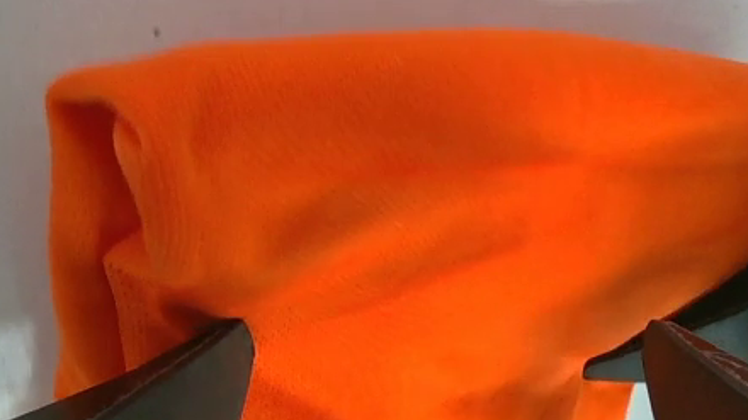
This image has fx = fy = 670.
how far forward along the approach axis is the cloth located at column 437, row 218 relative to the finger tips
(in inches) Close to 1.1 in.
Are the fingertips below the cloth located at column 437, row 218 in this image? Yes.
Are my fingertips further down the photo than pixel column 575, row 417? No.
